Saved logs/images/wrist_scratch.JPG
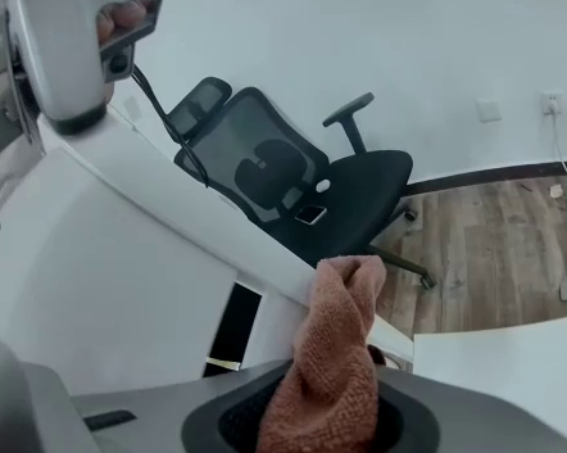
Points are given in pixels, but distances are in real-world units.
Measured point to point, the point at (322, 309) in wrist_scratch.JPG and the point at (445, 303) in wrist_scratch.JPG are 30.2 in apart.
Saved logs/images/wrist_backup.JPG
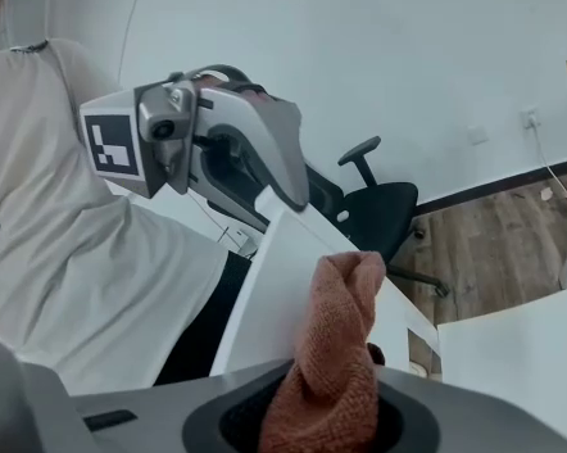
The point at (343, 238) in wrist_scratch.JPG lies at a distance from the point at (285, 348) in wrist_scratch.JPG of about 17.5 in.
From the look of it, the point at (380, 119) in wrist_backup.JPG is 30.8 in from the camera.
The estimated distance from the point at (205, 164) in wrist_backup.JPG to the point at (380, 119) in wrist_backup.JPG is 36.0 in.
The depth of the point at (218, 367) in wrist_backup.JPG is 3.1 in.
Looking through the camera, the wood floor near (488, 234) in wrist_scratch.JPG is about 21.0 in away.
